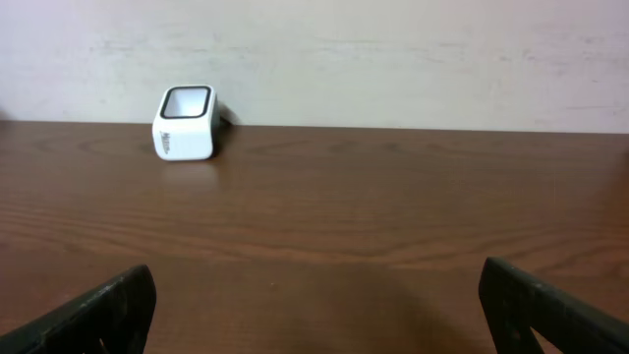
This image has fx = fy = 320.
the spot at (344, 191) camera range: 16.6 in
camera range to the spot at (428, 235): 13.6 in
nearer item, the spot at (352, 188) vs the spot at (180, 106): the spot at (352, 188)
